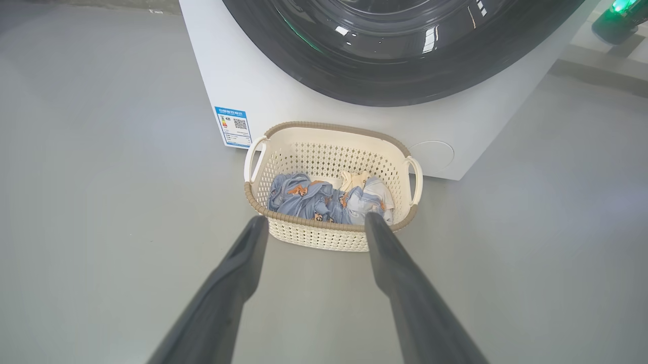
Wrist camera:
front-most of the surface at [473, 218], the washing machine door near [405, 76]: The washing machine door near [405, 76].
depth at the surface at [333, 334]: 39.3 cm.
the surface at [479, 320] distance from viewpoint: 41.7 cm.
